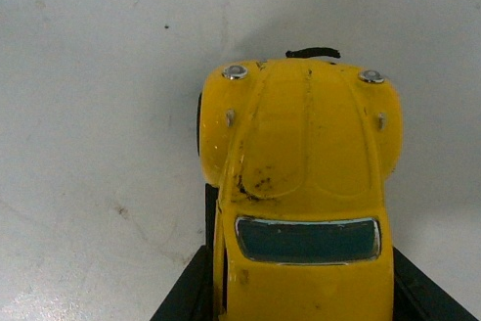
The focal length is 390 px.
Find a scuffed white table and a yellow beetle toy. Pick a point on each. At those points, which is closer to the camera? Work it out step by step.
Scuffed white table: pixel (58, 120), depth ≈ 10.7 cm
Yellow beetle toy: pixel (301, 169), depth ≈ 8.0 cm
Depths: 8.0 < 10.7
Answer: yellow beetle toy
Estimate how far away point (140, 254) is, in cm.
11.4
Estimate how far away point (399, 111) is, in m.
0.087
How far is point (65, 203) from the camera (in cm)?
11.1
